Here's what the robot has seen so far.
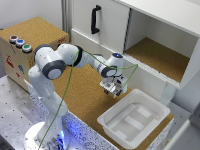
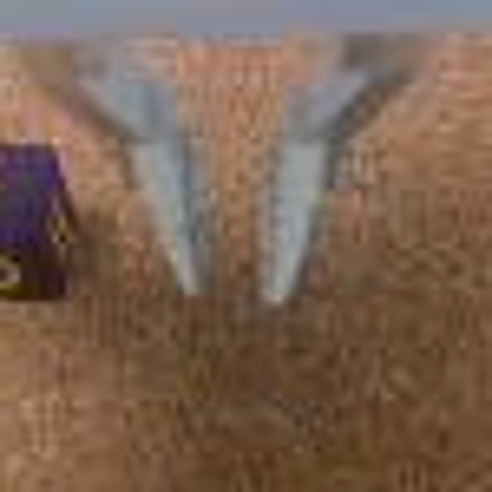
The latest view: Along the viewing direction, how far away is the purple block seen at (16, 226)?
7.6 in
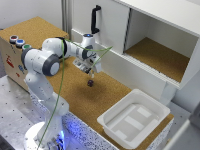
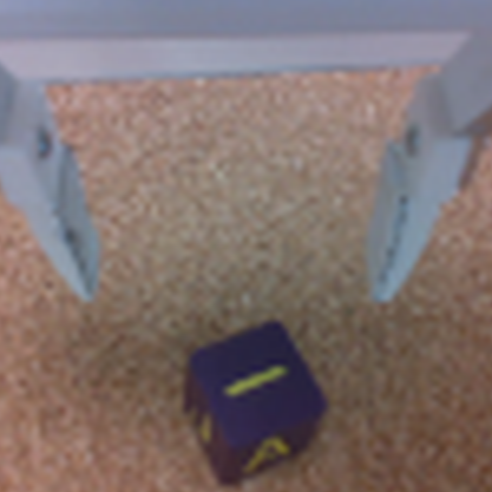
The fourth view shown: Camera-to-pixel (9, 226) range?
11.3 in
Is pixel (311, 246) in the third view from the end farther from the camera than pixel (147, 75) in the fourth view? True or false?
false
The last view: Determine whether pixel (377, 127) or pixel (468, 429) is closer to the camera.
pixel (468, 429)
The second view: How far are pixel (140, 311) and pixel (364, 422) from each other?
3.0 in
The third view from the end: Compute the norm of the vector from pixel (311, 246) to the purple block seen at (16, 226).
3.8 in
